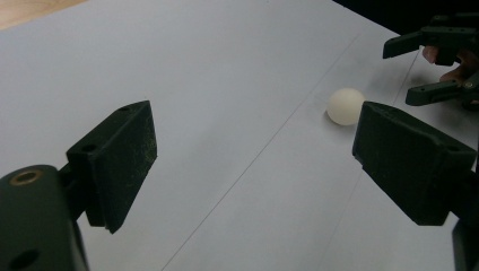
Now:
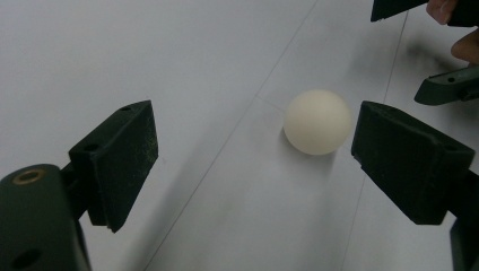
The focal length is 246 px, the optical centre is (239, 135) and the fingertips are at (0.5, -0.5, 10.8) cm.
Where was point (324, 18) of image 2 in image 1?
[354, 55]
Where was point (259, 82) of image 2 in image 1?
[312, 86]
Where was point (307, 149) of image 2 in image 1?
[340, 120]
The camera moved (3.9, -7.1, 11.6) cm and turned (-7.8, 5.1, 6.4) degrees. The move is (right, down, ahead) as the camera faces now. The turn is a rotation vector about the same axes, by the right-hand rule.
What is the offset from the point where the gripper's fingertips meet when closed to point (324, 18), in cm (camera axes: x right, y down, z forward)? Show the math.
Match in image 1: (354, 55)
Lens distortion: small, but there's too little parallax to triangulate reliably
Estimated depth ≈ 24.2 cm
Right of the camera ≈ 8.5 cm
Down from the camera ≈ -11.6 cm
From the fingertips = (right, down, depth) - fingertips = (8.5, -11.6, 24.2) - (0.5, -0.5, 10.8) = (8.0, -11.1, 13.4) cm
Would closing now pinch that exact spot? no
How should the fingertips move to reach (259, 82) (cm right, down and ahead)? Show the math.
Match in image 1: (312, 86)
Lens distortion: small, but there's too little parallax to triangulate reliably
Estimated depth ≈ 18.4 cm
Right of the camera = (x - centre x) * depth / focal length = (259 - 239) * 18.4 / 246 = 1.5 cm
Down from the camera = (y - centre y) * depth / focal length = (82 - 135) * 18.4 / 246 = -4.0 cm
From the fingertips = (right, down, depth) - fingertips = (1.5, -4.0, 18.4) - (0.5, -0.5, 10.8) = (1.0, -3.5, 7.6) cm
Would closing now pinch that exact spot? no
